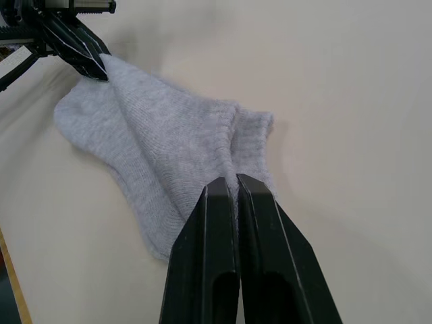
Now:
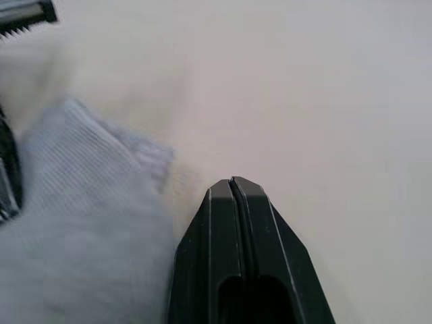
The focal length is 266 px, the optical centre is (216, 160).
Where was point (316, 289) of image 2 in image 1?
on the gripper
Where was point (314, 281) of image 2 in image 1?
on the gripper
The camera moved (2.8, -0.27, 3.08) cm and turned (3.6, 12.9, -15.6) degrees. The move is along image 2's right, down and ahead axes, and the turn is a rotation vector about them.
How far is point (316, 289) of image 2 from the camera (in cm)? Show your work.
In image 1: it moves with the camera, so can't triangulate
Estimated depth ≈ 5.6 cm
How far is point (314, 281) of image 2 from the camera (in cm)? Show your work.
In image 1: it moves with the camera, so can't triangulate
Estimated depth ≈ 5.7 cm
